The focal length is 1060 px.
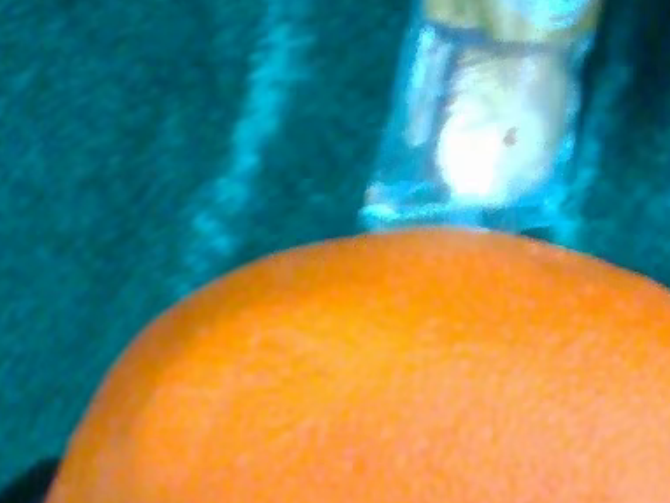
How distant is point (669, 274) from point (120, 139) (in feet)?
0.452

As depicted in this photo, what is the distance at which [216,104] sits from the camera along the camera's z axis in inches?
9.89

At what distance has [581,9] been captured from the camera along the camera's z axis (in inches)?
8.37

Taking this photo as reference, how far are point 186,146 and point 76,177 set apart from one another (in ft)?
0.092

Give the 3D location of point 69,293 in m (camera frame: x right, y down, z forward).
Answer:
(-0.066, 0.011, 0.270)

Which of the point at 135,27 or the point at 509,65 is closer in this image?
the point at 509,65

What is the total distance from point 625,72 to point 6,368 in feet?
0.558

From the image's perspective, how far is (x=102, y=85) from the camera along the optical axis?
0.251m

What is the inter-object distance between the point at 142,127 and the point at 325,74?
4.5cm

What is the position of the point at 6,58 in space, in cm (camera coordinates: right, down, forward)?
(-7.5, -4.4, 25.0)

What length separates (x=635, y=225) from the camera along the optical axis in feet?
0.844

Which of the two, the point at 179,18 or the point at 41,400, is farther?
the point at 41,400

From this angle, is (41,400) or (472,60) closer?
(472,60)

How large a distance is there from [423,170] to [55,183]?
9.2 cm

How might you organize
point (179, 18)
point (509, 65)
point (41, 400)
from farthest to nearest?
point (41, 400) → point (179, 18) → point (509, 65)

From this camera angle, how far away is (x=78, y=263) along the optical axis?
0.267 metres

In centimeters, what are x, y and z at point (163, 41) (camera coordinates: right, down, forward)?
(-3.9, -4.8, 24.7)

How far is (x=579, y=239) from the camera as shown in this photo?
259mm

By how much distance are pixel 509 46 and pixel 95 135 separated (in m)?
0.102

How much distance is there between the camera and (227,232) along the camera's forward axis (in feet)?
0.863

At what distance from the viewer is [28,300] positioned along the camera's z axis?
0.891ft

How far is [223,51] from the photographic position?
24.7 cm

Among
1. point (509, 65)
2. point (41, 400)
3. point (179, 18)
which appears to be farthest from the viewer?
point (41, 400)
